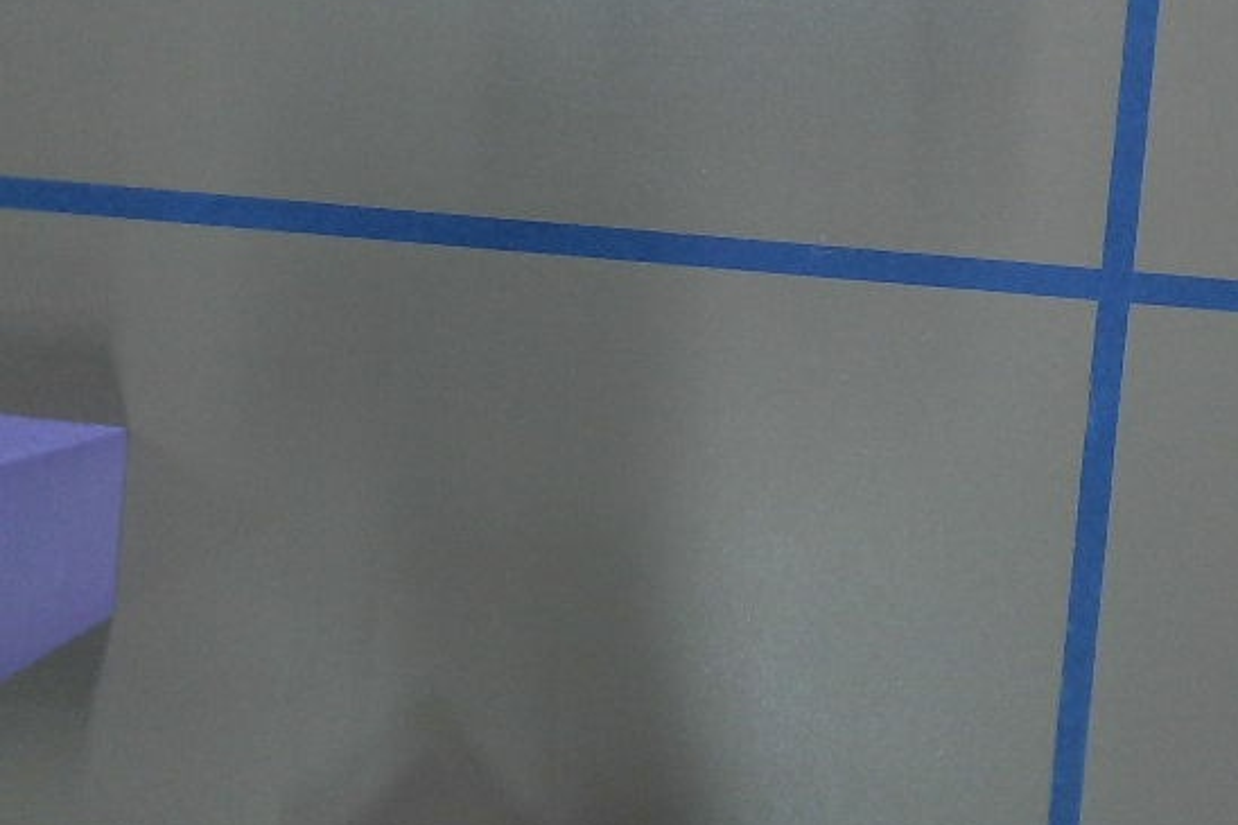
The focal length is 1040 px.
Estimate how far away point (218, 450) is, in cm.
33.1
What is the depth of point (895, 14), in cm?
32.9
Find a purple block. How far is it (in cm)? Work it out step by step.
Position in the image: (62, 471)
Edge pixels: (63, 421), (63, 643)
Apparent size = 643 - 421 = 222 px
Physical size: about 6.6 cm
Depth = focal length * physical size / apparent size = 1040 * 6.6 / 222 = 30.9 cm
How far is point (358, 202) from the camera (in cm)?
33.0
